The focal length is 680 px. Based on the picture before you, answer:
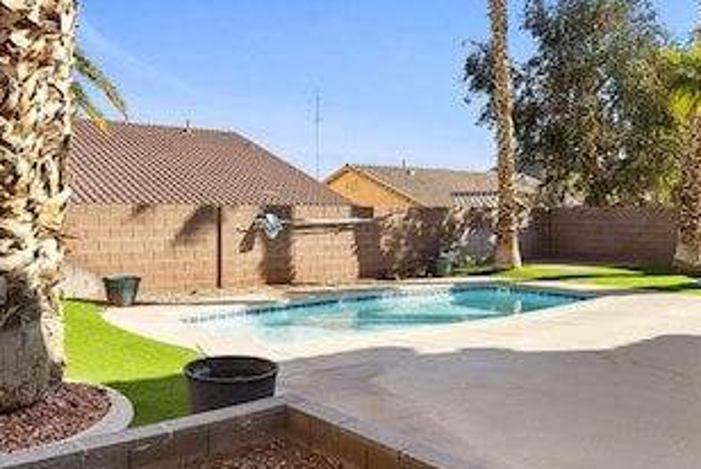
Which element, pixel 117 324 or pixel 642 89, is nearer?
pixel 117 324

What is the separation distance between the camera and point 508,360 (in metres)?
9.04

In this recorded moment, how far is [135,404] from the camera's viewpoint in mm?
6629

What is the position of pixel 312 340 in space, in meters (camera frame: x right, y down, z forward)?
(-0.64, 1.64, 10.66)

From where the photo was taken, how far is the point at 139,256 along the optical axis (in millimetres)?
15553

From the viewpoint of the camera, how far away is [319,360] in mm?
8845

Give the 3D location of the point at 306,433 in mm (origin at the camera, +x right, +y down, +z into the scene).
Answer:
(-346, 1439, 4963)

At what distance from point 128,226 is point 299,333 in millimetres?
5348

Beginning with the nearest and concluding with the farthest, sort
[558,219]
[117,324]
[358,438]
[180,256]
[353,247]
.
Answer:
[358,438] → [117,324] → [180,256] → [353,247] → [558,219]

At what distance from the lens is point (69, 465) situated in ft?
13.1

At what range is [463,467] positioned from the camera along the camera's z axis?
3986 mm

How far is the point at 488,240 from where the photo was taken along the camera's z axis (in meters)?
23.9

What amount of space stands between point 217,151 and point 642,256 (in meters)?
16.1

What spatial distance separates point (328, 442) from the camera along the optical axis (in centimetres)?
476

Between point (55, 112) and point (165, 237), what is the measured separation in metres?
10.5

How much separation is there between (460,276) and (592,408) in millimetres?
13291

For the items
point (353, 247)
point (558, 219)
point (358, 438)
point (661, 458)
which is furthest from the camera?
point (558, 219)

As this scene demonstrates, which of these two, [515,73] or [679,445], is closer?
[679,445]

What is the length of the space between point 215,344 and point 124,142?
661 inches

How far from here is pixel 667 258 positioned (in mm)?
22910

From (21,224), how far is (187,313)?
8.34m

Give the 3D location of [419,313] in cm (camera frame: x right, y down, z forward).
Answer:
(153, 182, 1629)

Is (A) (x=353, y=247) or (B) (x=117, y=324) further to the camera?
(A) (x=353, y=247)
